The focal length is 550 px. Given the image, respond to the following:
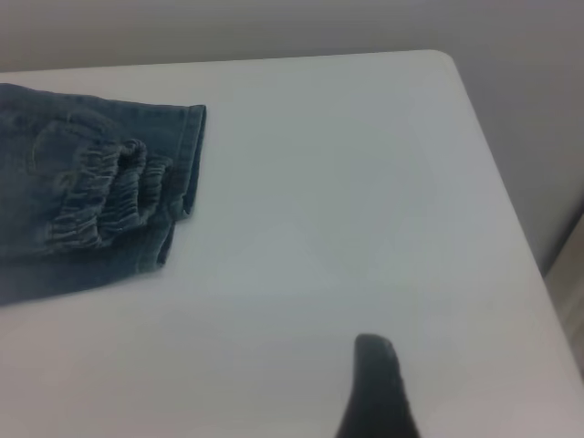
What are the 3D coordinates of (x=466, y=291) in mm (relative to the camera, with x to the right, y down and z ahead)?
(165, 62, 513)

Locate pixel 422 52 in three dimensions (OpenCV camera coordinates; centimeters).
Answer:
(18.2, -23.1, 75.3)

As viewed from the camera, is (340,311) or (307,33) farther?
(307,33)

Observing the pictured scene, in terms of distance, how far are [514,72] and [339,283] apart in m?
0.491

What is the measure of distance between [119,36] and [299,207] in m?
0.395

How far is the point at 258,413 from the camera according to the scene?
0.444m

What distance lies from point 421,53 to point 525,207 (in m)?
0.448

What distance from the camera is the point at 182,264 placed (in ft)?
1.766

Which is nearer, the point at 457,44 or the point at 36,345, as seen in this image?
the point at 36,345

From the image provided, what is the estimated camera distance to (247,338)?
19.14 inches

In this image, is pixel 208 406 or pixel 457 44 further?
pixel 457 44

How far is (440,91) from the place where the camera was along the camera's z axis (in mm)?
699

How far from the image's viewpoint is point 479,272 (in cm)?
52.6

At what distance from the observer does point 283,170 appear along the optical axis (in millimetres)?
618

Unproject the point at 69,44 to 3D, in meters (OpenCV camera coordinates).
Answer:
(-0.303, -0.250, 0.779)

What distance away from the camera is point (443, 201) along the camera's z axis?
0.583 m

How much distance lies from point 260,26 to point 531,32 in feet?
1.213

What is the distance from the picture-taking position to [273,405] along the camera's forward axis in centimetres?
44.8

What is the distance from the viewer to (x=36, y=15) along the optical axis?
74.7 cm

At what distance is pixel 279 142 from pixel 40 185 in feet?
0.849

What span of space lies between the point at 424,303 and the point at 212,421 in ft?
0.697
